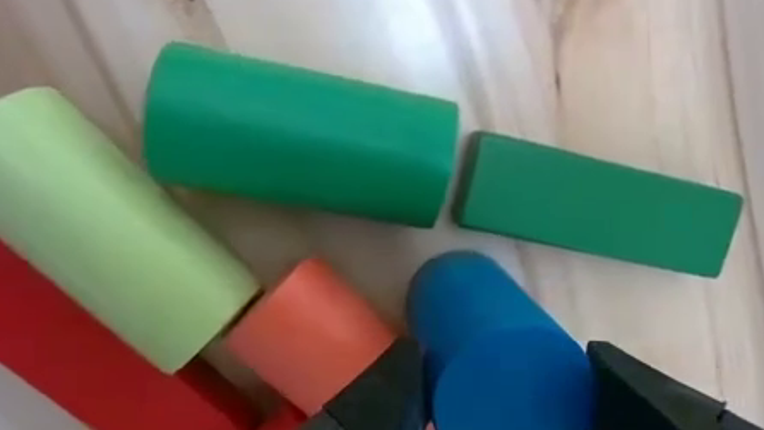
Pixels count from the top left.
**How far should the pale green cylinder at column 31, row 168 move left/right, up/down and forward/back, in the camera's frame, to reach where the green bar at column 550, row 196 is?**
Right: 0.105m, down: 0.001m, forward: 0.032m

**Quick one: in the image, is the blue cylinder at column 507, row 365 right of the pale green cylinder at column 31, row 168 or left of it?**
Right

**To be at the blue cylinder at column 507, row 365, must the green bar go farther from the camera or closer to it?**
Closer

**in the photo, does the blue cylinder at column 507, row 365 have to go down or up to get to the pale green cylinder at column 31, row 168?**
Up

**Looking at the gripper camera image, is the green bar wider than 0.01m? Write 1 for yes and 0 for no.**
1

